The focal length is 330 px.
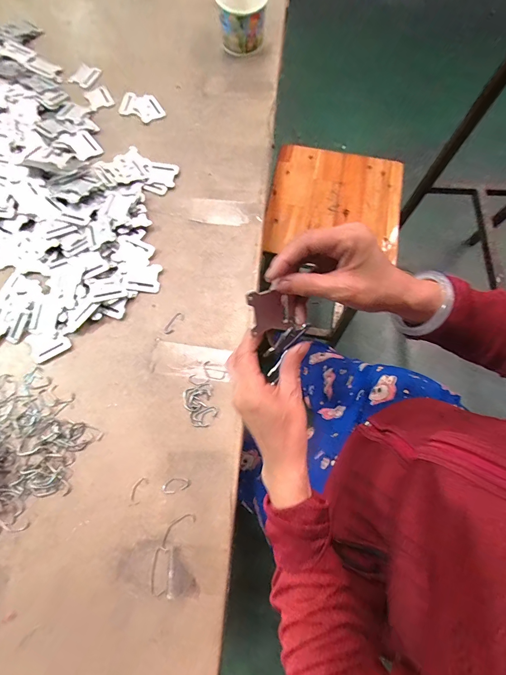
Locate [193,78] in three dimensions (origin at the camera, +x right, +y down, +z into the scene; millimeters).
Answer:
(-108, -474, 602)

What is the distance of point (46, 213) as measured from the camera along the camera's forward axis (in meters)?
0.51

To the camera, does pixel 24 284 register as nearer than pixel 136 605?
No

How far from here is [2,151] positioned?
0.52 meters

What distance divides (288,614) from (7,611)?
33.2cm

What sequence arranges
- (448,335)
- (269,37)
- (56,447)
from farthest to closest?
(269,37) → (56,447) → (448,335)

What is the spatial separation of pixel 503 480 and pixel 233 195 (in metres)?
0.51

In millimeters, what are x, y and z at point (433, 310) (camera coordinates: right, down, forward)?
(169, -25, 308)

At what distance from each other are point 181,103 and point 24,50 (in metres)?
0.31

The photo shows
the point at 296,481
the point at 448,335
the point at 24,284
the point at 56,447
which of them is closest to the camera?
the point at 296,481

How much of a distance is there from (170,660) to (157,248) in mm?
522

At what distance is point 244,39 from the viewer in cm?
59.8

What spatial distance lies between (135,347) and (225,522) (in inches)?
10.25

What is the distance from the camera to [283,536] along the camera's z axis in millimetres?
292

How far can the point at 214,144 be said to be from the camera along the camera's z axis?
578 mm

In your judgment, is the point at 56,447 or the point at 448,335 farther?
the point at 56,447

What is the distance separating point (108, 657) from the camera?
14.41 inches

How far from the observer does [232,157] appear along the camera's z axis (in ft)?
1.88

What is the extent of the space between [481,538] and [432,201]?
53.58 inches

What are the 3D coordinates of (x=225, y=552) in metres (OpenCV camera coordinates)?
(-0.034, 0.261, 0.399)

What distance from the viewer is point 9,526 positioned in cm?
40.1

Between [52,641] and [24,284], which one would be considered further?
[24,284]

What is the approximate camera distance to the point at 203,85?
0.60 metres
